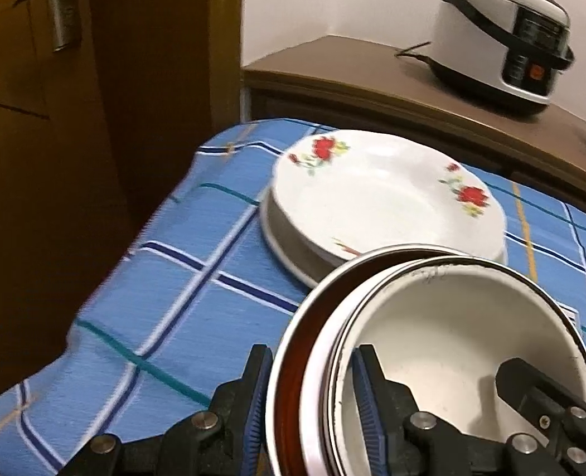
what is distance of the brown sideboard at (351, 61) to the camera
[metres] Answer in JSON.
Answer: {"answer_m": 0.496}
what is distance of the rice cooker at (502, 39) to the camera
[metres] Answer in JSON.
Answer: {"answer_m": 0.324}
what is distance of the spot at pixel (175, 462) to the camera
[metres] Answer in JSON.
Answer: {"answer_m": 0.059}
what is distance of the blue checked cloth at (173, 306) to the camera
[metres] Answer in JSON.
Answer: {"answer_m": 0.199}
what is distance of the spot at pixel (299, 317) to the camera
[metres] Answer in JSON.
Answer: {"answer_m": 0.102}
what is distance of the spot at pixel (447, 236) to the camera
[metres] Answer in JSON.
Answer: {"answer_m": 0.244}
